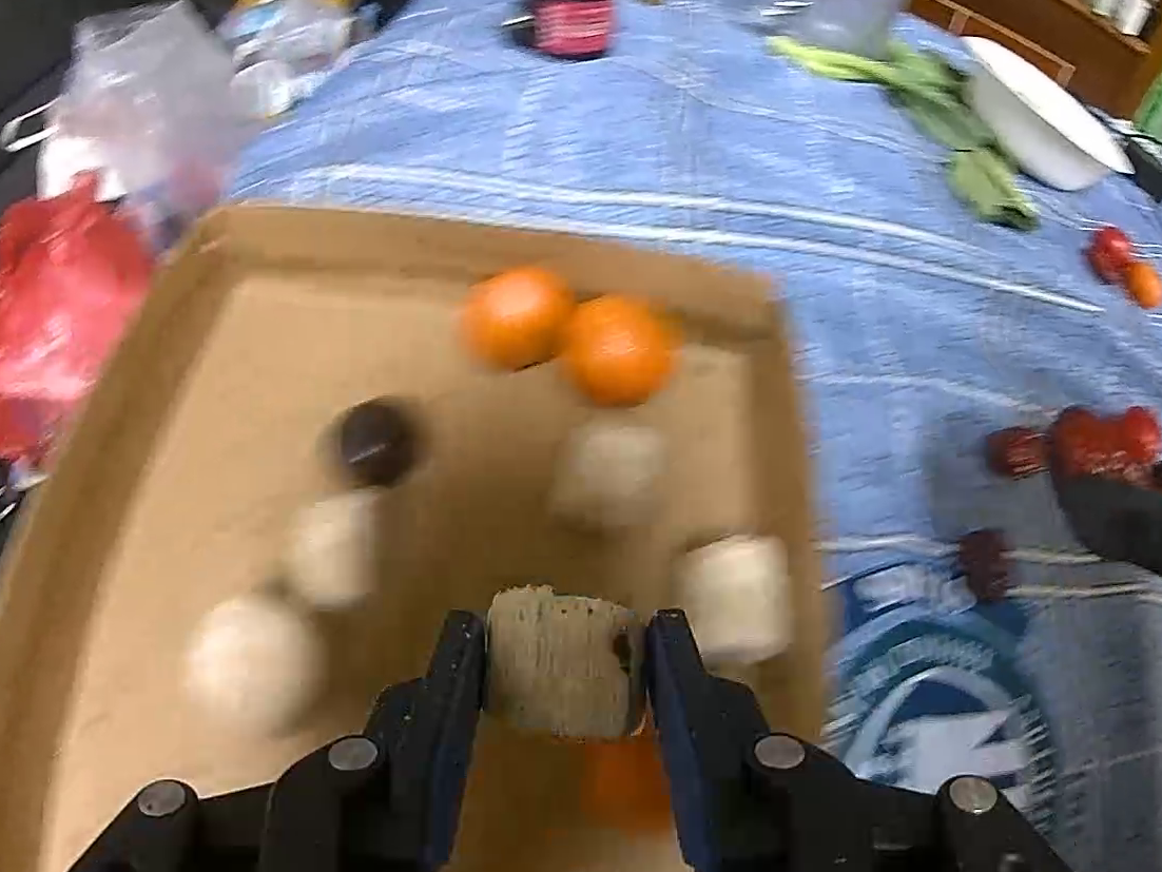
Find the foam-netted fruit at (559, 664) in the image. Is the cardboard tray at (95, 509) to the right or left of it?
=> Left
quick one: does the small orange at (624, 780) move right or left to get to the cardboard tray at (95, 509)?
=> Left
From the camera's point of view, does the cardboard tray at (95, 509) need to move closer or farther to get to the dark jar?
=> Farther
Given that the foam-netted fruit at (559, 664) won't move, must the dark fruit at (371, 441) go left or right to reach it?
=> Right
In the picture, would the dark jar be moved right or left to get to the cardboard tray at (95, 509)?
=> Left
Looking at the frame, which way is the cardboard tray at (95, 509) from the small orange at (624, 780), up or down?
=> Up
